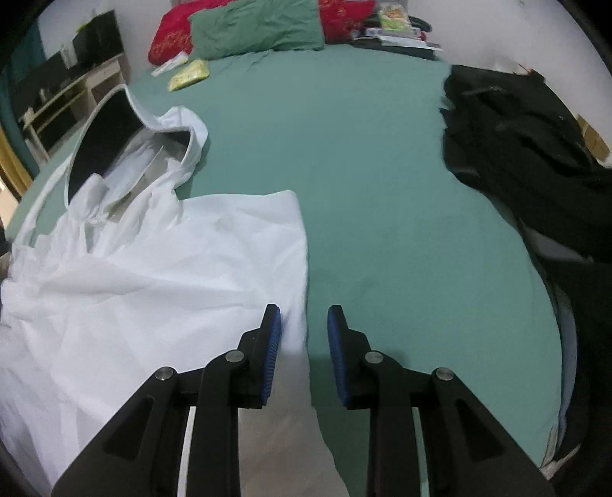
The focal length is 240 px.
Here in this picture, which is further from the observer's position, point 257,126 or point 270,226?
point 257,126

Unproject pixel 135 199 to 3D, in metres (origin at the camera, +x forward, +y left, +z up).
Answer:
(0.165, 0.151, 0.047)

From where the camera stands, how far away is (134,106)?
16.4 cm

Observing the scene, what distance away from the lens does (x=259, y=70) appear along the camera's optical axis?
1.358ft

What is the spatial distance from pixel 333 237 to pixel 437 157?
0.158 meters

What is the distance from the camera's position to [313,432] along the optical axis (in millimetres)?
94

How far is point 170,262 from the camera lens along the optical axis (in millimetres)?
141

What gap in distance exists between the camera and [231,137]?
0.234 meters

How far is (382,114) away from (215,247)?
0.855 ft

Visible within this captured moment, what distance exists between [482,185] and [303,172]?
178 mm

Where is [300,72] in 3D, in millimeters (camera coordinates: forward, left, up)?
(376, 9, 364)

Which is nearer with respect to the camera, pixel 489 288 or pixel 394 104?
pixel 489 288

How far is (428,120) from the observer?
0.254 metres

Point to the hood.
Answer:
(111, 133)

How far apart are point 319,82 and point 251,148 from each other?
0.769 ft

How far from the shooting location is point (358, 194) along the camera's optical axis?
0.580 ft

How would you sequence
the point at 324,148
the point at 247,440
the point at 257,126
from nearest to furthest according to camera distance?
the point at 247,440 < the point at 324,148 < the point at 257,126

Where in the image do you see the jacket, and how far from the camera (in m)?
(153, 268), 0.137 m

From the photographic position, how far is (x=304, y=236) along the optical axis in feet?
0.496
